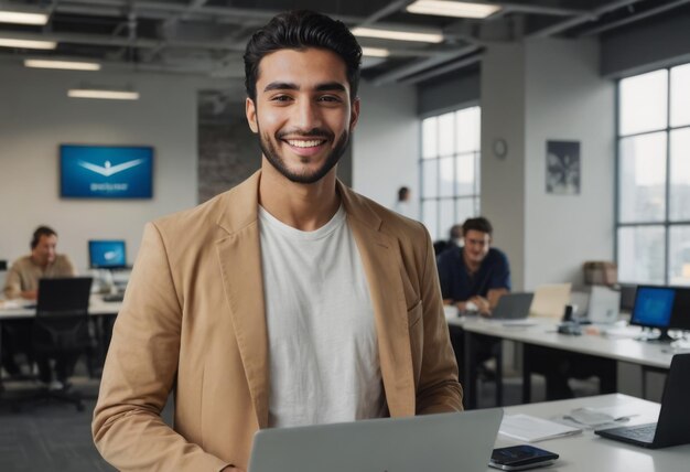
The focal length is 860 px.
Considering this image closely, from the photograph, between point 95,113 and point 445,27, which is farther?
point 95,113

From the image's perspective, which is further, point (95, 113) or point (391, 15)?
point (95, 113)

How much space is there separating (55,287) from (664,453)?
5.34 metres

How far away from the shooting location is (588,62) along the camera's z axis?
9.98m

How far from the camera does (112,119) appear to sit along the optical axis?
12.1 meters

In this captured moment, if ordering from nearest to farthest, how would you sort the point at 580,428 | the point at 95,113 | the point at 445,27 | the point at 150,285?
1. the point at 150,285
2. the point at 580,428
3. the point at 445,27
4. the point at 95,113

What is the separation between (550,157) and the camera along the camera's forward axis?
9.76m

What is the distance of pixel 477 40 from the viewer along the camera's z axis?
977cm

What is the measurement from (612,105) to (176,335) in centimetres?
932

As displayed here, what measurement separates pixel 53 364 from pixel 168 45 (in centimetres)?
407

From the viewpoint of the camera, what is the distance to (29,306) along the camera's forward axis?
7035mm

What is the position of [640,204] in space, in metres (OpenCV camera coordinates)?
(3.36, -0.36, 9.77)

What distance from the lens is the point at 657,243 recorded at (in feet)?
31.3

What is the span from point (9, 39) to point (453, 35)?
4.66 m

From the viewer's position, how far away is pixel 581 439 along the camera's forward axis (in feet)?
8.42

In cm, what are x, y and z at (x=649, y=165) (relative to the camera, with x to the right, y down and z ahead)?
(340, -78, 961)

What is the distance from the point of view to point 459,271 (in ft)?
22.2

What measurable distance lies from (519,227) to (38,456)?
600 cm

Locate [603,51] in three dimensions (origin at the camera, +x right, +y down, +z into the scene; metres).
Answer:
(3.00, -2.14, 9.99)

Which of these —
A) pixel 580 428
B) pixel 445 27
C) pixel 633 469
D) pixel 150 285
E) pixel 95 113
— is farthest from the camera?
pixel 95 113

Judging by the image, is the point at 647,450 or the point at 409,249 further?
the point at 647,450

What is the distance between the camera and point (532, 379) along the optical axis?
8.42 metres

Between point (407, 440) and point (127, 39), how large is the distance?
31.4 feet
